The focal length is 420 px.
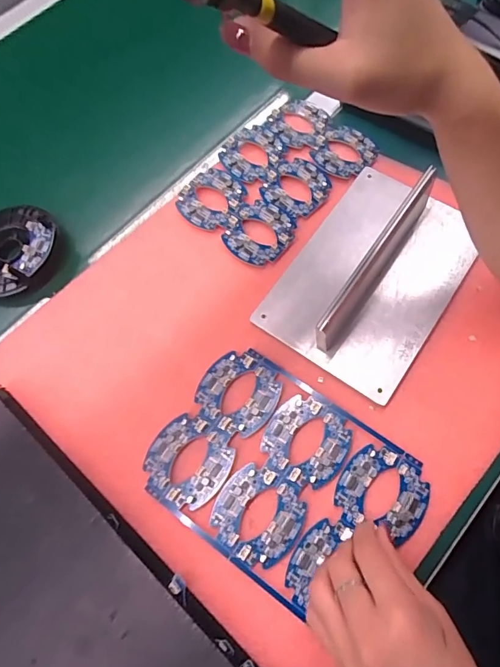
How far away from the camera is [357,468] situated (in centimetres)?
33.1

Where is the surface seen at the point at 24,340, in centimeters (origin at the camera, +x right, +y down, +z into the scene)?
(-20.5, 0.4, 42.8)

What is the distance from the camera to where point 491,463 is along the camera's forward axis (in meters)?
0.317

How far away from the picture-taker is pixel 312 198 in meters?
0.416

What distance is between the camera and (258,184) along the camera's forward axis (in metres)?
0.432

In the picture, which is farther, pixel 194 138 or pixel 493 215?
pixel 194 138

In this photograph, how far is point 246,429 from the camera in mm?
358

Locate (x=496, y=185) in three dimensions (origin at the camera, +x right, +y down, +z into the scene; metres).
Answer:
(0.149, -0.090, 0.235)

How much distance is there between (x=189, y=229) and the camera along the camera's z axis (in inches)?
16.92

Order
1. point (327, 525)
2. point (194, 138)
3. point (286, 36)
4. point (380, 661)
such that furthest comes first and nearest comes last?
1. point (194, 138)
2. point (327, 525)
3. point (380, 661)
4. point (286, 36)

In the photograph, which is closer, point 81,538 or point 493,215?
point 493,215

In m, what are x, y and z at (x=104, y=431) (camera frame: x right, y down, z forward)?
(-0.119, 0.081, 0.383)

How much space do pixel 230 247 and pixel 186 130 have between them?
473mm

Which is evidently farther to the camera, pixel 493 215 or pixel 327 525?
pixel 327 525

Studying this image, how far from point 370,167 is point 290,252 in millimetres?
121

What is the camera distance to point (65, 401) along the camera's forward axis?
401 mm

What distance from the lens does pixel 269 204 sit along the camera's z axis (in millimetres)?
422

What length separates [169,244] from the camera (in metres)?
0.428

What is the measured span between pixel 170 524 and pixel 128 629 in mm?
67

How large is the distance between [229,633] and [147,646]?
55mm

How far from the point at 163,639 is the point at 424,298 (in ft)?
1.056

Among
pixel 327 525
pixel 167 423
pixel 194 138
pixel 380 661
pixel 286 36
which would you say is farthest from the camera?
pixel 194 138

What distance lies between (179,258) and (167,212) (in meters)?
0.057
